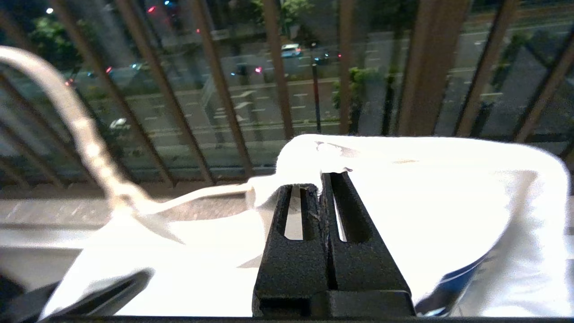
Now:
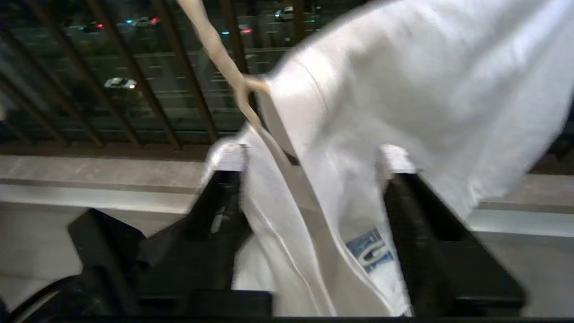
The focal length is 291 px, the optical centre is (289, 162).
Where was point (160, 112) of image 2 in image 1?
[153, 151]
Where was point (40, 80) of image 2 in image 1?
[39, 127]
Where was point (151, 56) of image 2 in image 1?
[143, 99]
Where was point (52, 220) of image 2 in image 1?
[47, 264]
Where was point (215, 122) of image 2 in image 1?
[206, 158]
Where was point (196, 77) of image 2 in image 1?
[187, 117]
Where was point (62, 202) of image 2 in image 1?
[57, 245]
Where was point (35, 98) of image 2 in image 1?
[34, 143]
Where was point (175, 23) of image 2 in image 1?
[165, 68]
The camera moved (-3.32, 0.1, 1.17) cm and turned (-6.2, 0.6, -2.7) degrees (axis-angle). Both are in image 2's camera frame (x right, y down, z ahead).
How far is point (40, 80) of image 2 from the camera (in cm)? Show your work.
Same point in image 1: (39, 127)
Lens distortion: small
Corrected for the turn = (39, 127) rotated by (6.2, -0.6, 2.7) degrees = (31, 82)
Disparity in x = 31 - 40 = -9 px, too small to triangulate
Estimated depth ≈ 74.5 cm
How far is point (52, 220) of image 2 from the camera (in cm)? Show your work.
Same point in image 1: (47, 264)
Lens distortion: small
Corrected for the turn = (47, 264) rotated by (6.2, -0.6, 2.7) degrees = (45, 219)
Disparity in x = 45 - 52 = -7 px, too small to triangulate
Estimated depth ≈ 104.0 cm
